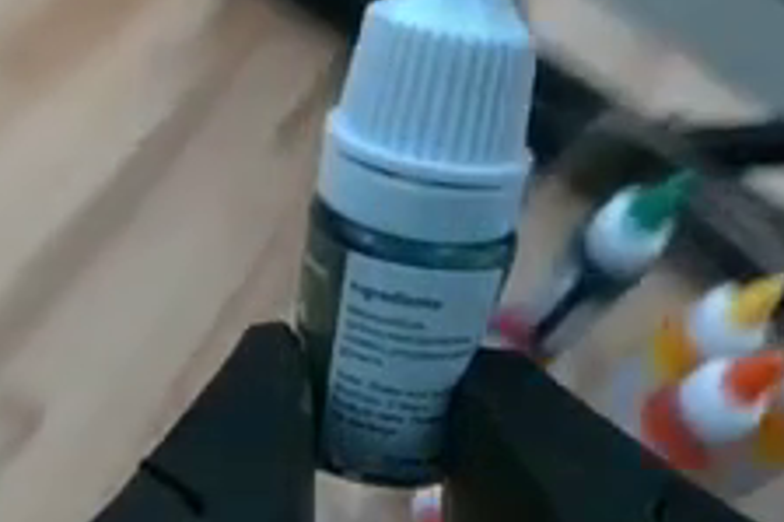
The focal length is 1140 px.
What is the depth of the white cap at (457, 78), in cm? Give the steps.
True span ≈ 1.4 cm
Edges: (351, 65), (528, 87)
Span in the image = √((528 − 351)² + (87 − 65)²) = 178 px
Depth = focal length × true span ÷ span in the image = 1140 × 1.4 ÷ 178 = 9.0 cm
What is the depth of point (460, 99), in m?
0.087
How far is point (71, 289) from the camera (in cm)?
45.1
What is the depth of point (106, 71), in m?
0.530
